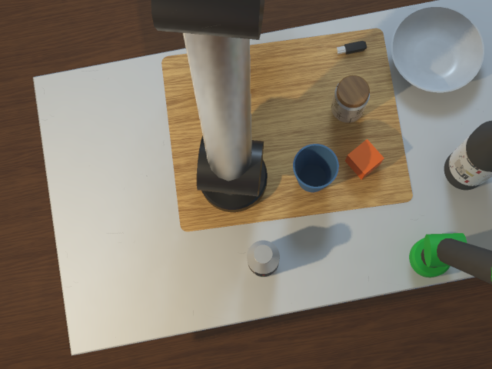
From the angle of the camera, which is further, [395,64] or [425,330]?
[425,330]

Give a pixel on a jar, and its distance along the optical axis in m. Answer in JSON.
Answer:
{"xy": [350, 98], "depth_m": 1.274}

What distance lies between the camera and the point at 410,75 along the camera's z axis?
4.487ft

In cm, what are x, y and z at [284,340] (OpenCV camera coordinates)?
(9.7, 39.6, 188.4)

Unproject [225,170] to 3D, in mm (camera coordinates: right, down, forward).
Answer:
(-32, -22, 1155)

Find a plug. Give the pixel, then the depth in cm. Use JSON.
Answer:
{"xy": [352, 48], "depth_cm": 138.3}

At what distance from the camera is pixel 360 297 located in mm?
1304

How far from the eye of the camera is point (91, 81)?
139.8 centimetres

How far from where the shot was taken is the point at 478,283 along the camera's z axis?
1900 mm

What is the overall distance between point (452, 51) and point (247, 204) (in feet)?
1.59

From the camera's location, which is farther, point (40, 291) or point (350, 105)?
point (40, 291)

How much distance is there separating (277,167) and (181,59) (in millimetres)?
276

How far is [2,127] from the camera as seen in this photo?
6.619ft

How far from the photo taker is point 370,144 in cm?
131.1

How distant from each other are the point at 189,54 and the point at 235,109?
135 mm

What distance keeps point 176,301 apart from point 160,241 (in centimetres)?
11.1

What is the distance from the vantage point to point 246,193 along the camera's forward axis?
4.022 ft

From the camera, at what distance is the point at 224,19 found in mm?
696

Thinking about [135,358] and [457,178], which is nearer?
[457,178]
